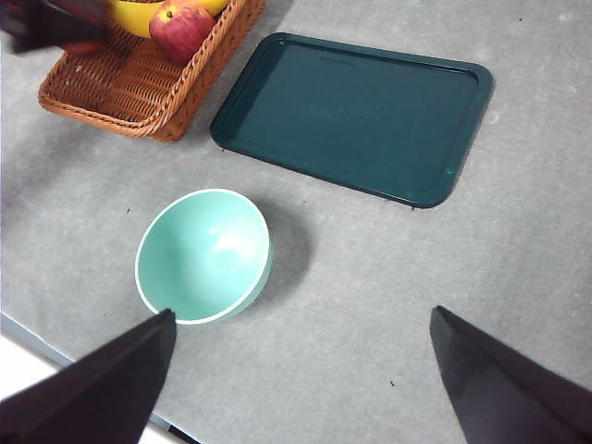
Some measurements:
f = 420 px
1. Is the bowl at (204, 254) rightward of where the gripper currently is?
nope
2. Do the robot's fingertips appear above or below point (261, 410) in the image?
above
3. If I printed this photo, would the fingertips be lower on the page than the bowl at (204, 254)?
yep
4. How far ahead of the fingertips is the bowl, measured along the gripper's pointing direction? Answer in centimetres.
25.9
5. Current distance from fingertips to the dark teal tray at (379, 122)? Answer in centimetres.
33.3
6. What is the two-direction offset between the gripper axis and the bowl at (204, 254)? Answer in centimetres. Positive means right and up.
-9.5, -10.4
